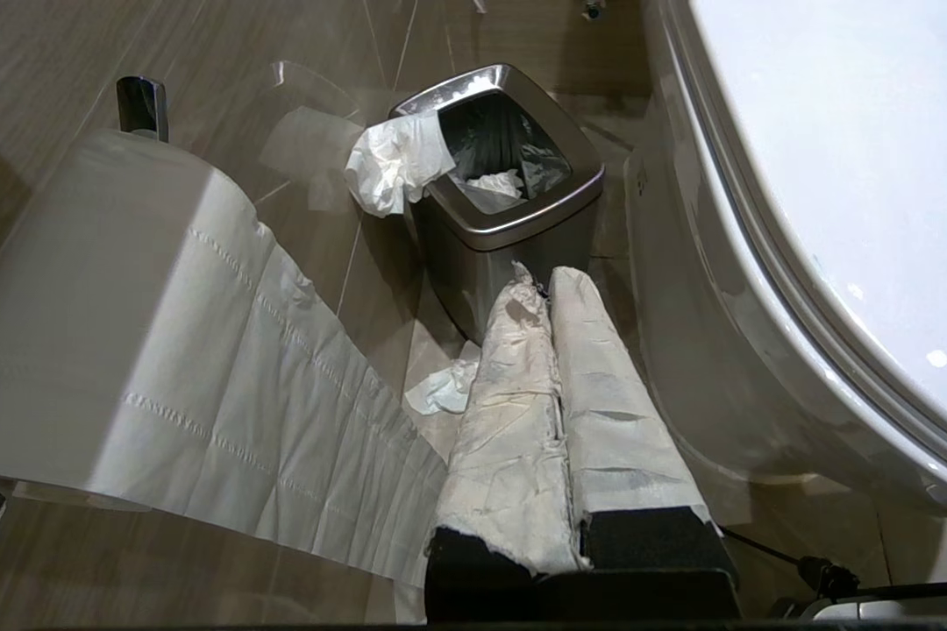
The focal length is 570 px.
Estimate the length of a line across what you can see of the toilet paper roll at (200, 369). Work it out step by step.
Physical size ≈ 10.0 cm
Opposite edges: (167, 510), (243, 194)
Size in the image = √((243 − 167)² + (510 − 194)²) = 325 px
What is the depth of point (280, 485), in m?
0.226
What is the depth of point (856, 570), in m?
0.632
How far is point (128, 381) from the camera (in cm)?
14.5
